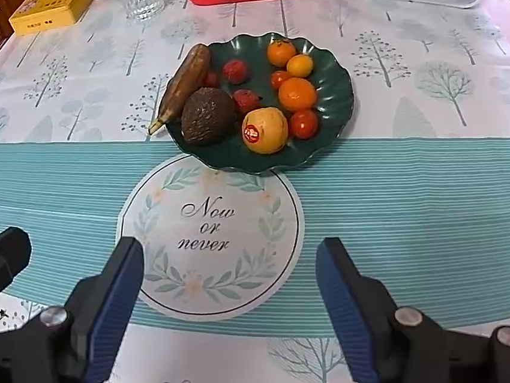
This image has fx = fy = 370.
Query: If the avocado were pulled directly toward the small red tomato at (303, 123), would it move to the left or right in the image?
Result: right
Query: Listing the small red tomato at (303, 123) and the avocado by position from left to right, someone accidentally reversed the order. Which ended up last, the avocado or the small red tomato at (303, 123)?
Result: the avocado
